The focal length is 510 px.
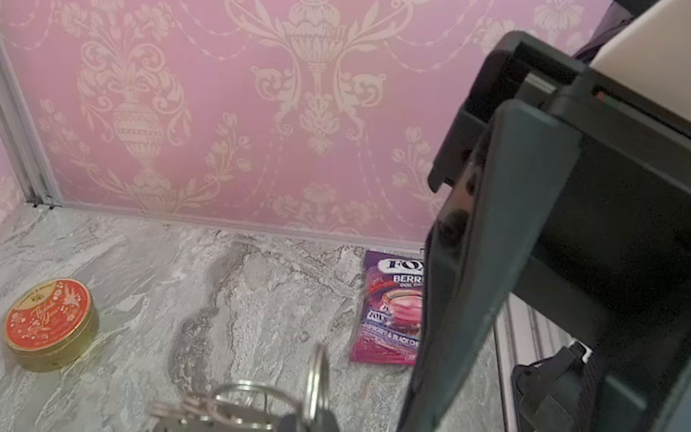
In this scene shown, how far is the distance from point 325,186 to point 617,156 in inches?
25.73

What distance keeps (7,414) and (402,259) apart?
0.484 meters

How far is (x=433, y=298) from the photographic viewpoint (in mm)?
152

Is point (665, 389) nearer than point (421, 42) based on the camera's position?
Yes

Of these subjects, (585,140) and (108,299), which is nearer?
(585,140)

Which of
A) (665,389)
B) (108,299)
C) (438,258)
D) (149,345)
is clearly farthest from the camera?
(108,299)

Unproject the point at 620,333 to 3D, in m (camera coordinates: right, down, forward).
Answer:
(0.077, 0.030, 0.157)

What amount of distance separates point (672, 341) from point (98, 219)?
31.09 inches

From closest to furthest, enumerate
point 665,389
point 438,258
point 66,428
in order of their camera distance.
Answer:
point 665,389
point 438,258
point 66,428

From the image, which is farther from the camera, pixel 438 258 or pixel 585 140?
pixel 438 258

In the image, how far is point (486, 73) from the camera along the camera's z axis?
0.491 ft

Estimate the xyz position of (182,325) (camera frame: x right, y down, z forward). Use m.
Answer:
(-0.204, 0.123, 0.645)

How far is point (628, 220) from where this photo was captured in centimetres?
13.8

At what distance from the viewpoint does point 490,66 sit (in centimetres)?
14.7

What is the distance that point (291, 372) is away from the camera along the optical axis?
606 millimetres

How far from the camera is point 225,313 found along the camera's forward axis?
658mm

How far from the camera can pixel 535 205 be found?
0.400 ft

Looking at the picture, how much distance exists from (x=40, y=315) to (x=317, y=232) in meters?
0.394

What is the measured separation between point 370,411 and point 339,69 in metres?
0.376

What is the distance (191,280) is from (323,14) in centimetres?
37.0

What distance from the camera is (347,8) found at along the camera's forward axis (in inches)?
23.35

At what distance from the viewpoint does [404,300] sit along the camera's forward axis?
629 millimetres

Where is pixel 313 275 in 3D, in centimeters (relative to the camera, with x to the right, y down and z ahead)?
(-4.5, 7.0, 70.2)
